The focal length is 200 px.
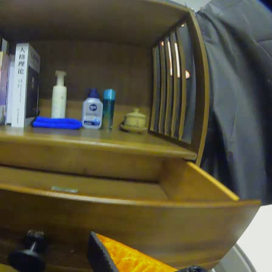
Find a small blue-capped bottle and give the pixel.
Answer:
(92, 109)

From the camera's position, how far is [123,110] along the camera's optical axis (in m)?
0.706

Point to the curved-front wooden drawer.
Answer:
[63,215]

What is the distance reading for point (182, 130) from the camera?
0.500 meters

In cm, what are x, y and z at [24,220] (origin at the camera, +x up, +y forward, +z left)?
(-9.1, 14.8, 9.8)

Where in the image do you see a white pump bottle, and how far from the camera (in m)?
(59, 94), 0.556 m

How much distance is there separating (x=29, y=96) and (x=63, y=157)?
217mm

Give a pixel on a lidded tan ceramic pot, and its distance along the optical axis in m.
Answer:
(135,120), 0.621 m

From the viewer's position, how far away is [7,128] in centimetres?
40.7

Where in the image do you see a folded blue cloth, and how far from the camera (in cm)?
[56,123], 50.6 cm

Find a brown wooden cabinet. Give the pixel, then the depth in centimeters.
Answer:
(75, 53), 65.1 centimeters

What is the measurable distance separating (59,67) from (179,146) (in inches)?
19.87

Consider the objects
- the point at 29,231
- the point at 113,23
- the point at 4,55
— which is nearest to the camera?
the point at 29,231

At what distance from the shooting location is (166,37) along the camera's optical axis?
1.899 ft

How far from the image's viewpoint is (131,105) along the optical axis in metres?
0.710

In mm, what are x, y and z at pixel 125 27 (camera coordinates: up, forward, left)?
(378, 535, -14)

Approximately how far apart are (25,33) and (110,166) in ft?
1.848

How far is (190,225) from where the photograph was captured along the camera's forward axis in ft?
0.616

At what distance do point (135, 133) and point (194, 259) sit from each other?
46.5 cm

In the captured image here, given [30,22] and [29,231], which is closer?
[29,231]

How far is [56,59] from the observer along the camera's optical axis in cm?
63.7

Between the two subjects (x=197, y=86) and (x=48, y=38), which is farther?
(x=48, y=38)

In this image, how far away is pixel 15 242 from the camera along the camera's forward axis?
0.496 ft
